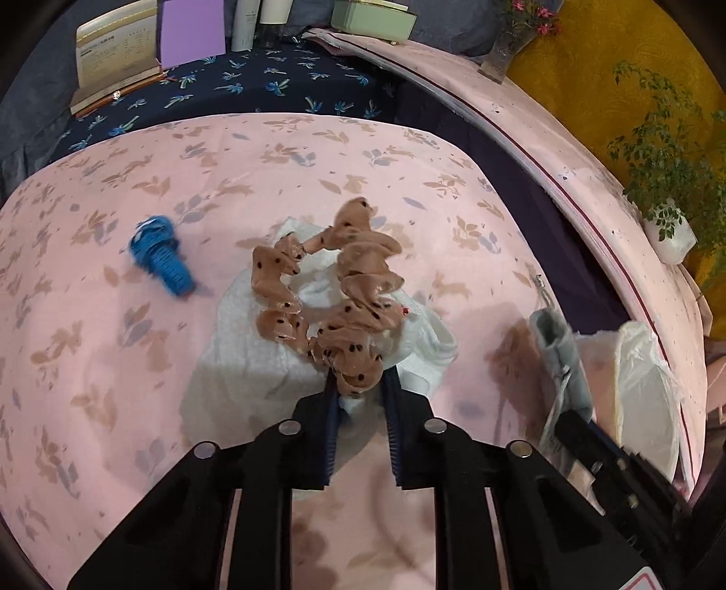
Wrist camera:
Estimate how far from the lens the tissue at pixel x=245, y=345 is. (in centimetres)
~11.2 centimetres
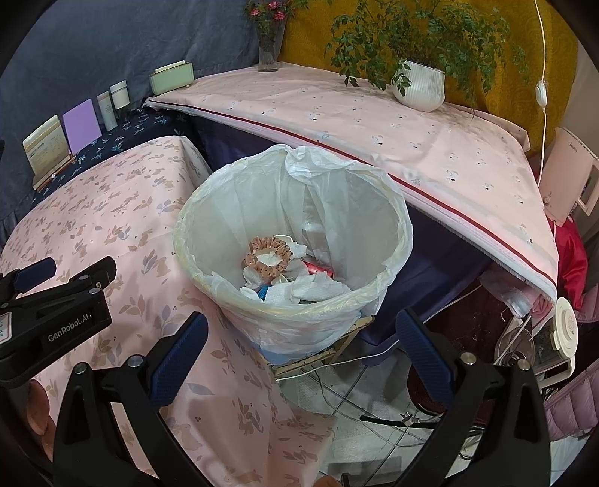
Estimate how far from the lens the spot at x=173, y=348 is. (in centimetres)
~6.9 centimetres
